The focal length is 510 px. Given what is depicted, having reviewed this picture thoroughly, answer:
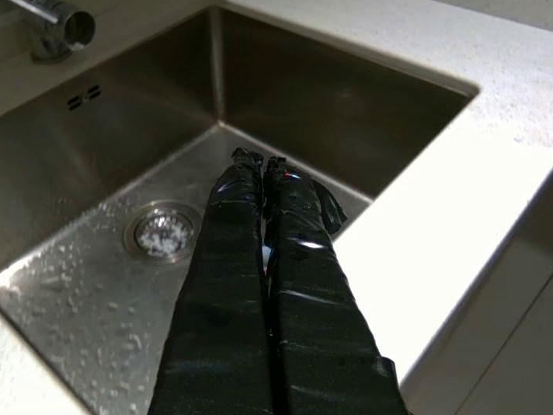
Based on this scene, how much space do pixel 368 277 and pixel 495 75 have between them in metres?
0.32

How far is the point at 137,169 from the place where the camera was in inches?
29.97

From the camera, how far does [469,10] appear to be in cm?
69.7

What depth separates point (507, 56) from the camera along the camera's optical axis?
2.017ft

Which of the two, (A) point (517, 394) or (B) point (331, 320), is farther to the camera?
(A) point (517, 394)

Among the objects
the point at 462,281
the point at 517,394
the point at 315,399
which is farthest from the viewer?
the point at 517,394

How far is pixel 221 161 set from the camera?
809 mm

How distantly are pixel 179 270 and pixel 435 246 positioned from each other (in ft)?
1.18

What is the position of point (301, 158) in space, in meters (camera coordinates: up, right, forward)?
(0.075, 0.035, 0.800)

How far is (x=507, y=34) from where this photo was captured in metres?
0.65

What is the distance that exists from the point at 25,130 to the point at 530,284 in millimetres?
661

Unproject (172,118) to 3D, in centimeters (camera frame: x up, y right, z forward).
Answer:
(13.8, -16.3, 77.8)

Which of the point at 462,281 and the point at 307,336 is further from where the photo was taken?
the point at 462,281

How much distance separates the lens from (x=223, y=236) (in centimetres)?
10.2

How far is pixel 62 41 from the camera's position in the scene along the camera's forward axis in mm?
542

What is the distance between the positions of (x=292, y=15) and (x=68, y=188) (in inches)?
15.16

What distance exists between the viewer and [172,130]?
2.592ft

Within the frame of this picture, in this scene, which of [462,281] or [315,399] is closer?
[315,399]

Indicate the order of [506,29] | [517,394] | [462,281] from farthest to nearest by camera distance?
[517,394]
[506,29]
[462,281]

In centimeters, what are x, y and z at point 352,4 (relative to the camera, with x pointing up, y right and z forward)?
(27.6, 9.9, 71.2)

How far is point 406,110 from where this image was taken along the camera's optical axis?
642mm

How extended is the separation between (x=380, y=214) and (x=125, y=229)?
401mm

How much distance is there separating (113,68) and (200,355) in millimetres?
642
